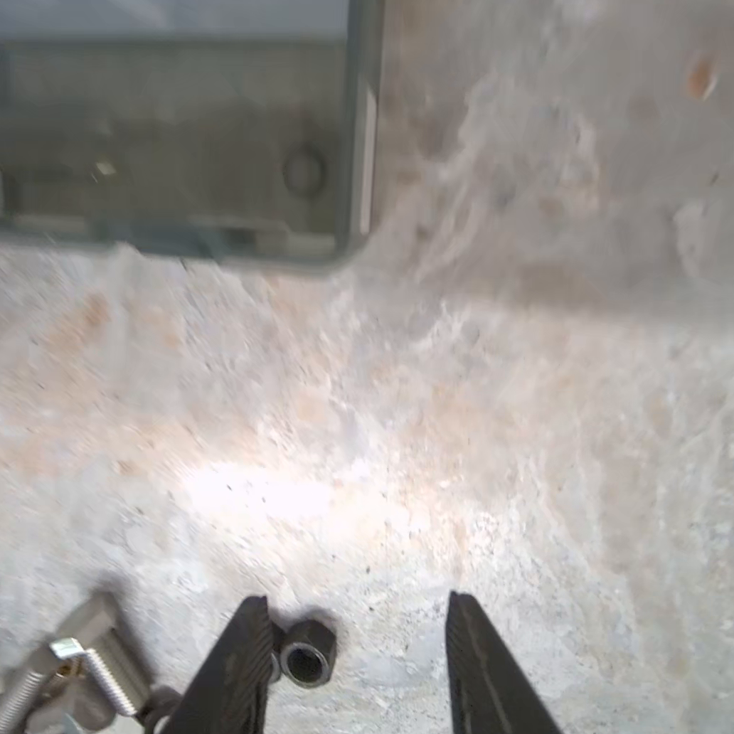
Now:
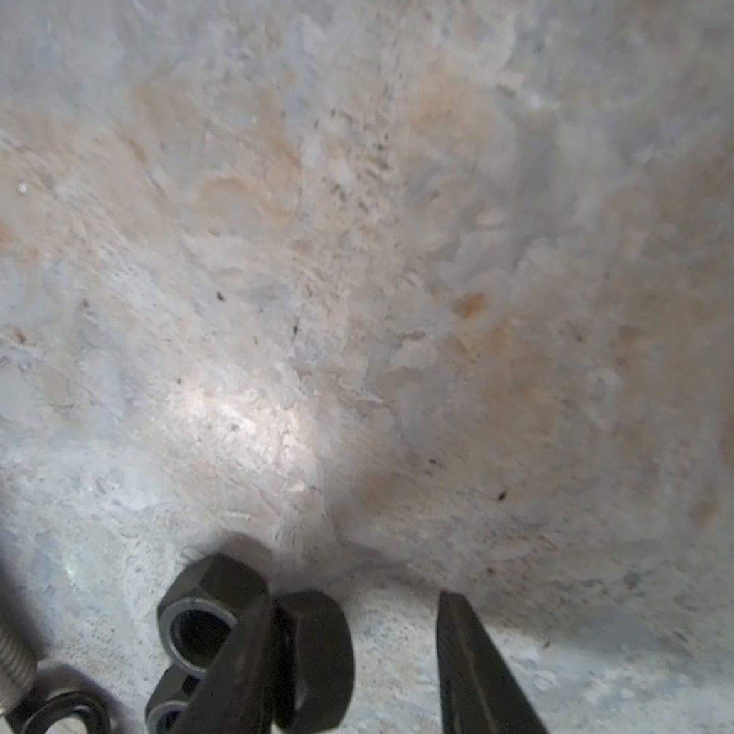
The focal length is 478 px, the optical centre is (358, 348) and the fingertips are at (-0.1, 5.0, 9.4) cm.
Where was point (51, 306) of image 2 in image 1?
[154, 496]
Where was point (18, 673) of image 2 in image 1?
[141, 690]
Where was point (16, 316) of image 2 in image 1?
[138, 501]
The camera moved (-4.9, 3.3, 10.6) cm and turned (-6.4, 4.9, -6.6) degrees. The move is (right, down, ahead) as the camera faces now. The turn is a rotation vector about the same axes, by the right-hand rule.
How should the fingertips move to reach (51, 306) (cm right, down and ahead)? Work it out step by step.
Same point in image 1: (154, 496)
Lens distortion: small, but non-square pixels can throw off triangulation
Estimated depth ~ 9.7 cm
Right of the camera = (x - centre x) * depth / focal length = (51 - 358) * 9.7 / 478 = -6.2 cm
Down from the camera = (y - centre y) * depth / focal length = (306 - 348) * 9.7 / 478 = -0.9 cm
From the fingertips = (right, down, depth) - fingertips = (-6.2, -0.9, 9.7) - (-0.1, 5.0, 9.4) = (-6.1, -5.9, 0.3) cm
Would closing now pinch that exact spot? no
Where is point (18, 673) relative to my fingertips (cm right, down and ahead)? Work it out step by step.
Same point in image 1: (141, 690)
Lens distortion: small, but non-square pixels can throw off triangulation
Estimated depth ~ 12.0 cm
Right of the camera ~ -8.5 cm
Down from the camera ~ 7.6 cm
From the fingertips = (right, down, depth) - fingertips = (-8.5, 7.6, 12.0) - (-0.1, 5.0, 9.4) = (-8.4, 2.6, 2.6) cm
Would closing now pinch that exact spot? no
